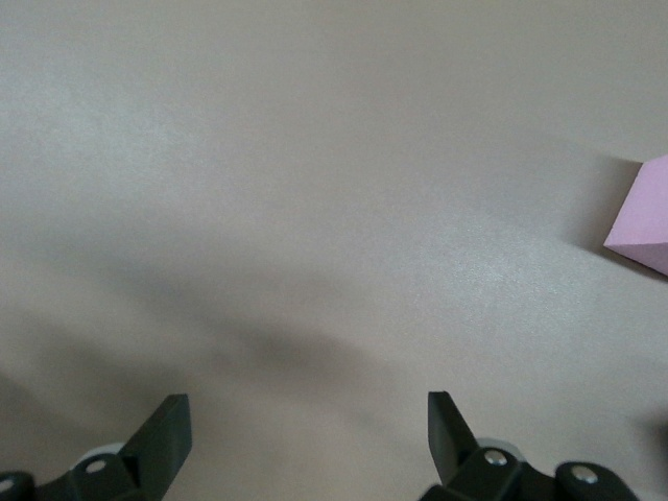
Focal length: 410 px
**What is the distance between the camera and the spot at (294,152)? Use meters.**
0.275 meters from the camera.

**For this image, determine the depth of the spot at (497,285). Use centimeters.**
Roughly 26.4 centimeters from the viewpoint.

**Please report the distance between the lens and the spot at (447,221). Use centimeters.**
Looks like 26.8 centimeters.

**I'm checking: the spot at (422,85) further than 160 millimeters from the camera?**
yes

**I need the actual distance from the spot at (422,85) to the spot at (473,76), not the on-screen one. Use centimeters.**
Roughly 3.5 centimeters in a straight line.

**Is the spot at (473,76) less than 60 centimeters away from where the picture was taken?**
yes

